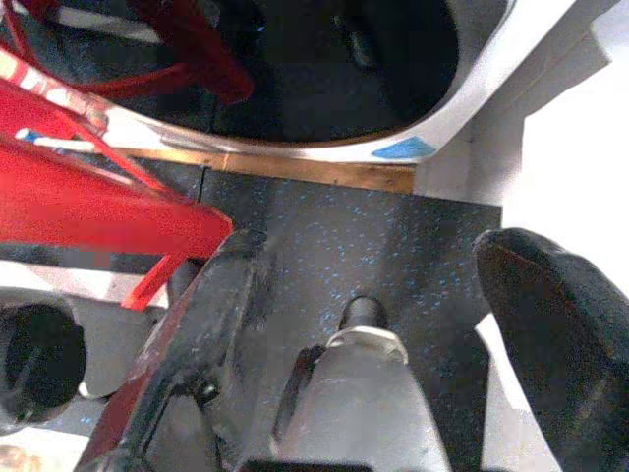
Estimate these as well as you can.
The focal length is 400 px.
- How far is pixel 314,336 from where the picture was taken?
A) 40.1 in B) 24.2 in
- B
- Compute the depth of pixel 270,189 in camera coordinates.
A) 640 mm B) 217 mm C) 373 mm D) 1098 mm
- A
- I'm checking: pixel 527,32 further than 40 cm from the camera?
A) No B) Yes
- A
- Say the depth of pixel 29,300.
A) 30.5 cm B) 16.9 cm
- A
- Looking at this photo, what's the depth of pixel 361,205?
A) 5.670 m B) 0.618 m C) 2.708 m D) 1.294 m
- B
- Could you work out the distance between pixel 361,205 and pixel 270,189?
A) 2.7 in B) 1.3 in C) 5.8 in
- C
